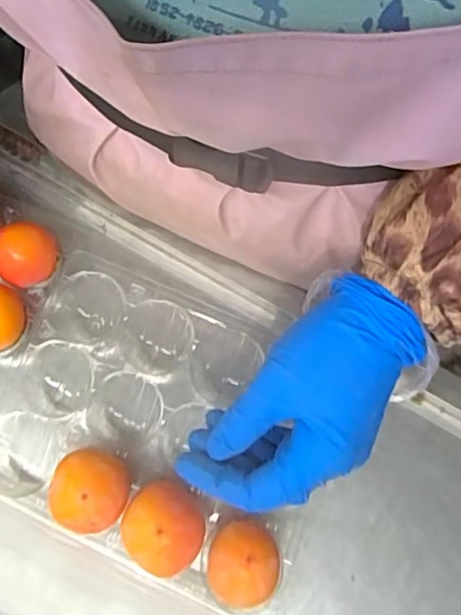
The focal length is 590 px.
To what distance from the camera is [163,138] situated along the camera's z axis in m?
0.32

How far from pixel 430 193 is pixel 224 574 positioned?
0.22 metres

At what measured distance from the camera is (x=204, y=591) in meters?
0.35

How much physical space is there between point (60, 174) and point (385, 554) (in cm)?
32.2

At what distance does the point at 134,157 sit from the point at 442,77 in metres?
0.19

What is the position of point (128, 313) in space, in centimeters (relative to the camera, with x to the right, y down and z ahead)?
(-6.6, 0.0, 37.7)

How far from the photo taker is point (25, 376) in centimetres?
39.2

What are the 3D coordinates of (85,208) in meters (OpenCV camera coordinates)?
(-0.106, -0.075, 0.419)

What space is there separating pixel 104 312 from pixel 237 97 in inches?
9.75

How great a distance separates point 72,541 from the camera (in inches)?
14.03

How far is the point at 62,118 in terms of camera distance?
13.52 inches

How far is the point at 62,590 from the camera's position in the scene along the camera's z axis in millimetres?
359

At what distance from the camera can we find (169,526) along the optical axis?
330 mm

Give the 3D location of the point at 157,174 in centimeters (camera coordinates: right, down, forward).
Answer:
(-4.2, -7.7, 32.4)

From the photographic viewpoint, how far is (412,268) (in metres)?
0.28

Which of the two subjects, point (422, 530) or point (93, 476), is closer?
point (93, 476)

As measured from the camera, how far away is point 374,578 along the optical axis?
0.39 meters

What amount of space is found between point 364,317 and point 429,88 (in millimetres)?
124
